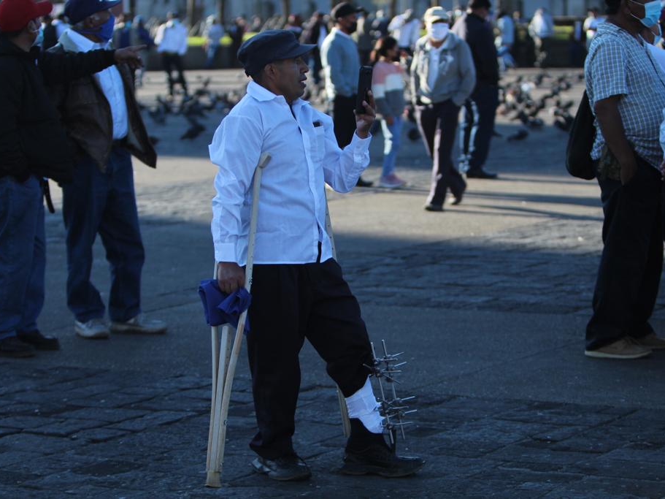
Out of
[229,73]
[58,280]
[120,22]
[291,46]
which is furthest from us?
[229,73]

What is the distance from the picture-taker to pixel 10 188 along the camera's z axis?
753 cm

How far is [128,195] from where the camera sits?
323 inches

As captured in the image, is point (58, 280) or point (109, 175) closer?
point (109, 175)

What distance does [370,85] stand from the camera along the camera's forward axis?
518 centimetres

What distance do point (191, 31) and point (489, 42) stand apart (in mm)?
50156

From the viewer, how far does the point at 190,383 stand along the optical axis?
6.94 metres

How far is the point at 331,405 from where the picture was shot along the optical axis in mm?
6410

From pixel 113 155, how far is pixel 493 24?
138 ft

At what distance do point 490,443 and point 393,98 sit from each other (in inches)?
361

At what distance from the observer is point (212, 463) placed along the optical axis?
5026 mm

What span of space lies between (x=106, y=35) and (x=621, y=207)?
3.32 m

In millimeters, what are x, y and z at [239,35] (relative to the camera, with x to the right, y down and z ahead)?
(-3355, -7741, 47148)

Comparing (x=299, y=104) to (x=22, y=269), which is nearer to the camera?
(x=299, y=104)

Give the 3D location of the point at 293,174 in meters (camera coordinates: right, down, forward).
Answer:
(-0.16, -0.30, 5.23)

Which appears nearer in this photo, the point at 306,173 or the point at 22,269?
the point at 306,173

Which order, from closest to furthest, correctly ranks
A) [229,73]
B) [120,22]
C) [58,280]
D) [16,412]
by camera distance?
[16,412] < [58,280] < [120,22] < [229,73]

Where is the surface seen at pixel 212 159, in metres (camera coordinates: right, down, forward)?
(-0.48, -0.36, 5.23)

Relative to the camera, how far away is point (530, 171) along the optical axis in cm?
1587

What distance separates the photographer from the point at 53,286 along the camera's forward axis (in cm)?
986

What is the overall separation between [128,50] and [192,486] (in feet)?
10.9

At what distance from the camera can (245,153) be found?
5.10 metres

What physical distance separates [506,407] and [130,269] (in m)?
2.95
